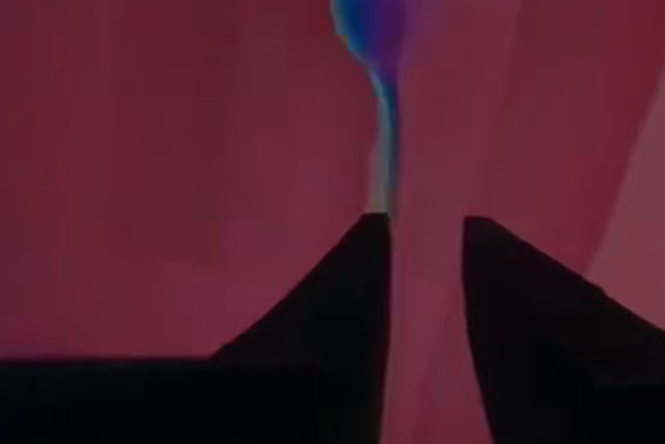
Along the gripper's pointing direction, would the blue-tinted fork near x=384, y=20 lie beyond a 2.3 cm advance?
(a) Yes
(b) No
a
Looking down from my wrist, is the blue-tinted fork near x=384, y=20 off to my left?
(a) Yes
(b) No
a
